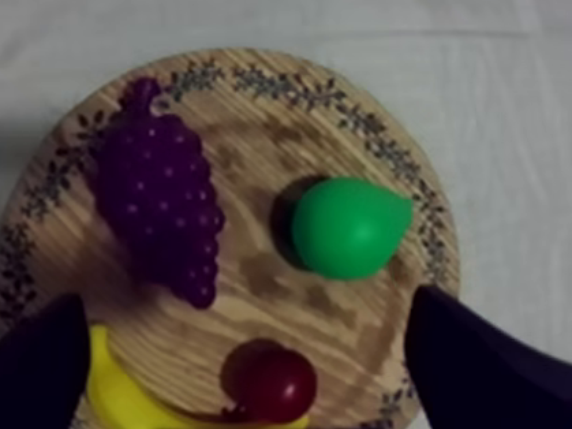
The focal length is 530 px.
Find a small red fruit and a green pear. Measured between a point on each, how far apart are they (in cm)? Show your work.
Small red fruit: pixel (273, 381), depth: about 30.5 cm
Green pear: pixel (350, 226), depth: about 30.9 cm
Gap across the image: about 10.4 cm
Depth gap = 30.9 - 30.5 = 0.4 cm
Total distance = sqrt(gap across the image^2 + depth gap^2) = sqrt(10.4^2 + 0.4^2) = 10.4 cm
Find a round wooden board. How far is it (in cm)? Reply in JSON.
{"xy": [255, 89], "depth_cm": 35.2}
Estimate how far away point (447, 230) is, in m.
0.378
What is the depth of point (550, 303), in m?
0.418
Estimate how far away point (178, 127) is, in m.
0.295
